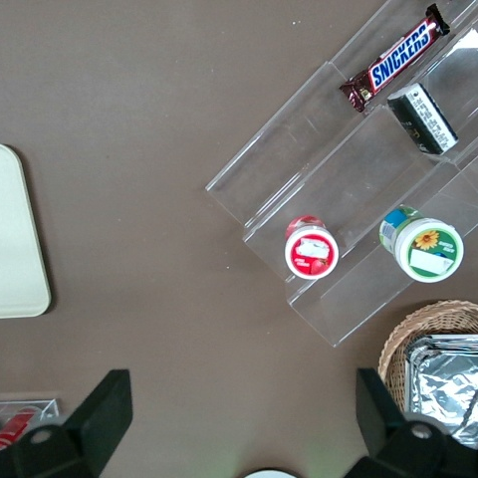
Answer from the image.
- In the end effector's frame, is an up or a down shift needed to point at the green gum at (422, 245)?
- Up
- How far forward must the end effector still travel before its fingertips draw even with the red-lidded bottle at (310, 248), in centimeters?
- Roughly 24.1 cm
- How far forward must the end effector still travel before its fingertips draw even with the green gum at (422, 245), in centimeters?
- Roughly 17.6 cm
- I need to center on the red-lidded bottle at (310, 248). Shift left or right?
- Right
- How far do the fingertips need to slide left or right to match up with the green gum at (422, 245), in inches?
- Right: 5.5 in
